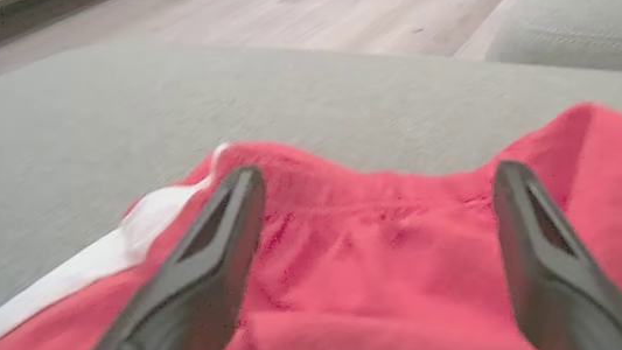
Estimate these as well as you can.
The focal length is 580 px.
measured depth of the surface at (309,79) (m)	0.403
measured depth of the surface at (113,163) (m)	0.348
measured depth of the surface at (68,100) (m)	0.454
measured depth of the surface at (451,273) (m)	0.173
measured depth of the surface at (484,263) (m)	0.170
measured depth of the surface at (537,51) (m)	0.519
